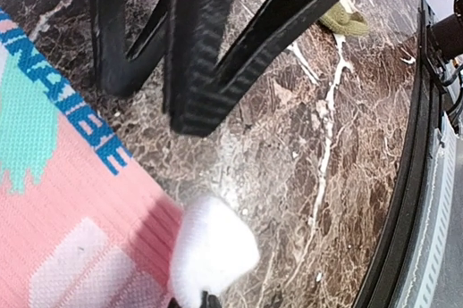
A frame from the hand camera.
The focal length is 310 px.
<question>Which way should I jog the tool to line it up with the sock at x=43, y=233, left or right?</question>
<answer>Left</answer>
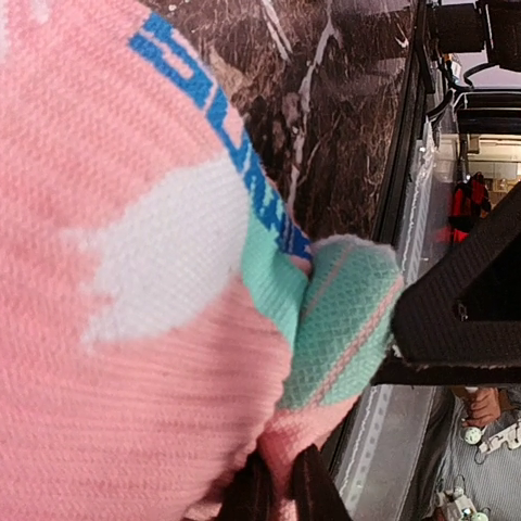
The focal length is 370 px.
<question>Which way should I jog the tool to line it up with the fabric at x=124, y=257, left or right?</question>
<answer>Left</answer>
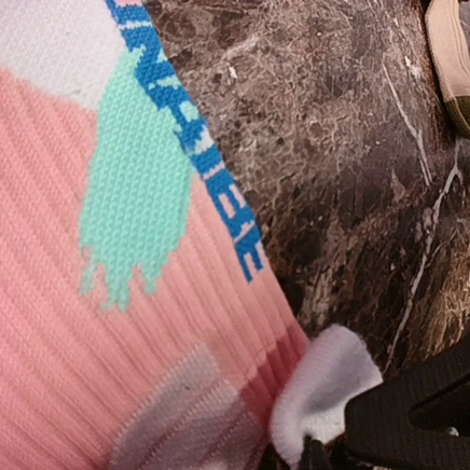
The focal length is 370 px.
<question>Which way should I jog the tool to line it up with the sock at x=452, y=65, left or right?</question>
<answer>Right</answer>
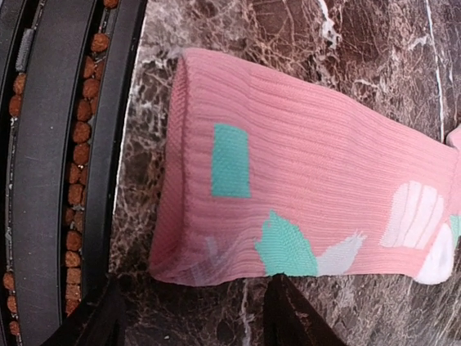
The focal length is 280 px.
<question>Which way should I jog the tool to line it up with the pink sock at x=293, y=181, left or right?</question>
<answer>Right</answer>
